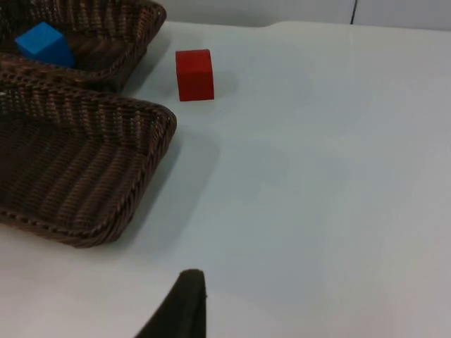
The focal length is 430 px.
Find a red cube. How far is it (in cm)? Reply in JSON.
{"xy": [194, 68], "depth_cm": 56.7}
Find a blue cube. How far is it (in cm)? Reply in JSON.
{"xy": [43, 44], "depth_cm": 58.0}
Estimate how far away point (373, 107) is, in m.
0.585
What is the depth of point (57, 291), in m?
0.421
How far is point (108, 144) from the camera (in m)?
0.531
